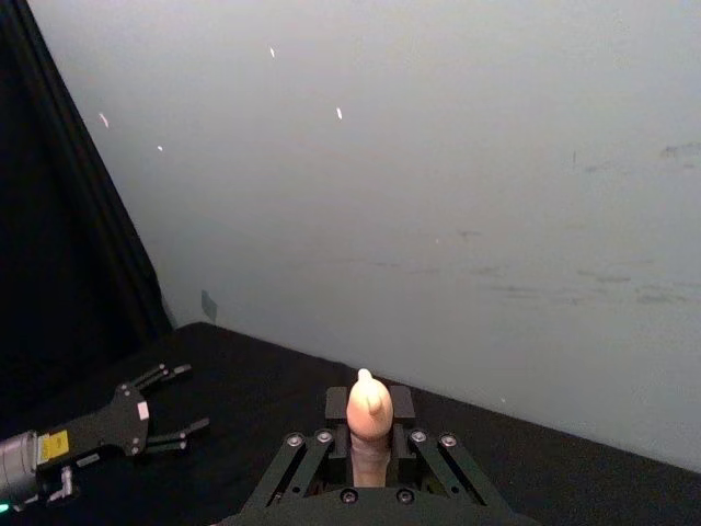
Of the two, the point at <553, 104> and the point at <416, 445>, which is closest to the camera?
point at <416, 445>
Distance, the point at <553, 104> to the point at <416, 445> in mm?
306
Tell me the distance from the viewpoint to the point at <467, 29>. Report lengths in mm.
353
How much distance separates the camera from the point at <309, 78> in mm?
480
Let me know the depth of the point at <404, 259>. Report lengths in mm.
500
